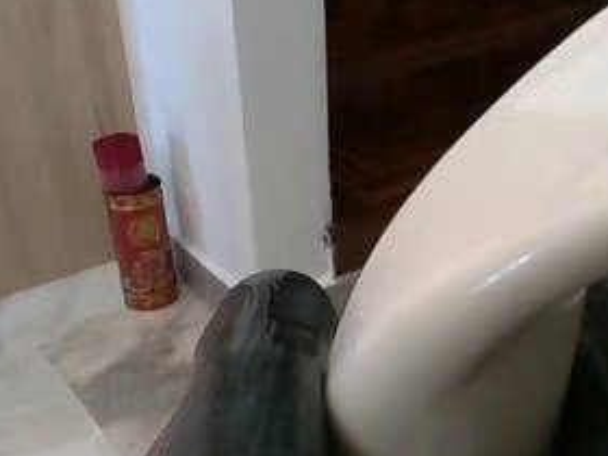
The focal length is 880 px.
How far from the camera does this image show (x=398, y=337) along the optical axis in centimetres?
6.3

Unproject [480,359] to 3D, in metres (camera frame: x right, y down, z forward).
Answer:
(0.012, 0.009, 0.061)

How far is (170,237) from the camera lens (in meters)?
1.565

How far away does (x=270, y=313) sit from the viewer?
77mm

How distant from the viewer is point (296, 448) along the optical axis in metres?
0.061

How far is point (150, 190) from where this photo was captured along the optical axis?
1413 mm

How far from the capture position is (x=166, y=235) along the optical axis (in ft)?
4.811

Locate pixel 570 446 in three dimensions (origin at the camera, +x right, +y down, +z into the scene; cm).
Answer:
(2.2, 1.8, 7.0)

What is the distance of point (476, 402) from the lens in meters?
0.063

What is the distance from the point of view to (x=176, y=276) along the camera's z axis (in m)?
1.563

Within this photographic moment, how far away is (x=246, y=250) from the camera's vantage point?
132.8 centimetres

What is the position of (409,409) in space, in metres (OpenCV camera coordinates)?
(0.008, 0.013, 0.064)
